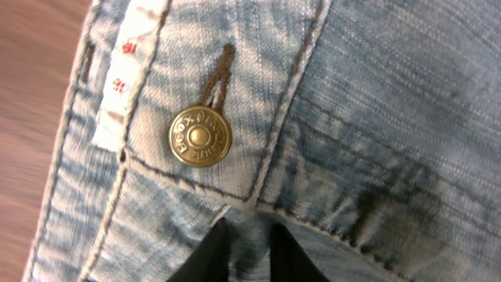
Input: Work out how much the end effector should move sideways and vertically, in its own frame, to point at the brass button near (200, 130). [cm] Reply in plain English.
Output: The in-plane displacement from the gripper axis to the brass button near (200, 130) amounts to 1.6 centimetres left and 3.8 centimetres up.
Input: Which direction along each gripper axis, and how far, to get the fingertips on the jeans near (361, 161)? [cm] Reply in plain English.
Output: In the end effector's own frame, reaching the jeans near (361, 161) takes a move of 4.1 centimetres right, 2.5 centimetres up and 1.0 centimetres forward.
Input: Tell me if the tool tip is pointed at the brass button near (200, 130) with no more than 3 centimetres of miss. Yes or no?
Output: No.
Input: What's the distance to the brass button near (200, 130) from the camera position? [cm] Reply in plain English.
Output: The camera is separated from the brass button near (200, 130) by 8.7 centimetres.
